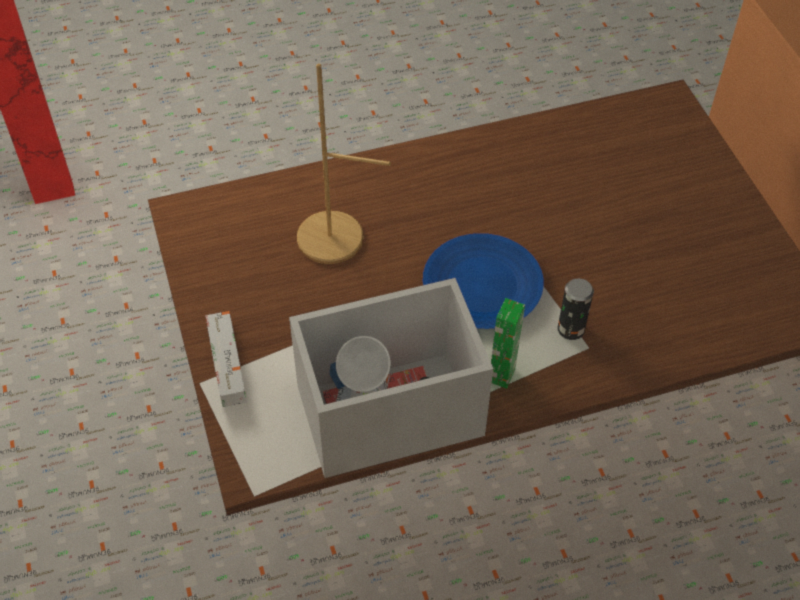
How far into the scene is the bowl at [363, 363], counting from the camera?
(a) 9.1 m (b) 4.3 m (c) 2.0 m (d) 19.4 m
c
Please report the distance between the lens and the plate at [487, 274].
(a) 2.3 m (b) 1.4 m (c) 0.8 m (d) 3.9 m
a
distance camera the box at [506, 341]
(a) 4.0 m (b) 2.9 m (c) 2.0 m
c
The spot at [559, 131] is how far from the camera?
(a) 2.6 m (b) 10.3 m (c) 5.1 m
a
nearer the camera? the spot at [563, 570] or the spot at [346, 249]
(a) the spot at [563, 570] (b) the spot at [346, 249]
b
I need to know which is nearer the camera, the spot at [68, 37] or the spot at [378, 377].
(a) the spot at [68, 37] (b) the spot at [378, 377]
b
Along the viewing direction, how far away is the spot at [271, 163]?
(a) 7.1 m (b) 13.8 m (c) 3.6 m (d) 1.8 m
c
